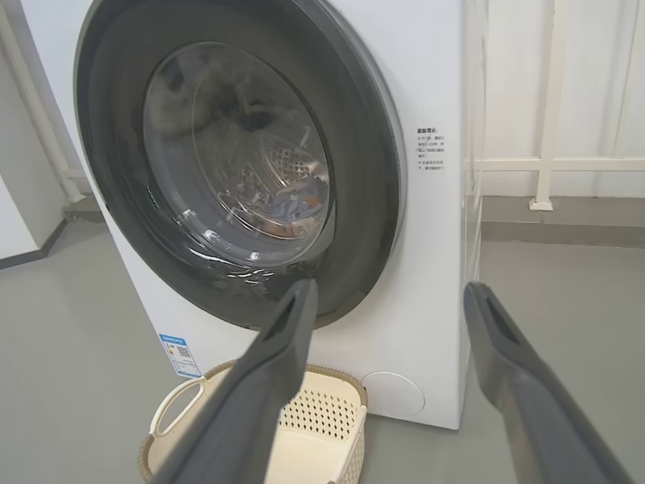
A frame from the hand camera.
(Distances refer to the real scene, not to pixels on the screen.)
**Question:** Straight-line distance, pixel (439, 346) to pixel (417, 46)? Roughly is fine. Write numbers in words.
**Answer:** thirty-six centimetres

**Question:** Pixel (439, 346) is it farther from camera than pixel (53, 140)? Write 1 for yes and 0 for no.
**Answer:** 0

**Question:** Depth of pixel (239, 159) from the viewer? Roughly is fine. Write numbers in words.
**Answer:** fifty-six centimetres

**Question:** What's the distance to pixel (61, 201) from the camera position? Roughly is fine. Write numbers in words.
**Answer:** one hundred seventy-eight centimetres

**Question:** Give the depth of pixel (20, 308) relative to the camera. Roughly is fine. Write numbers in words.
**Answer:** one hundred twenty-one centimetres

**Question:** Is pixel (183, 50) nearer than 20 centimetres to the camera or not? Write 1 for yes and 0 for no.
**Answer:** 0

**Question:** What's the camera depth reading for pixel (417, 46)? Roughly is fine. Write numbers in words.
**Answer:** thirty-four centimetres

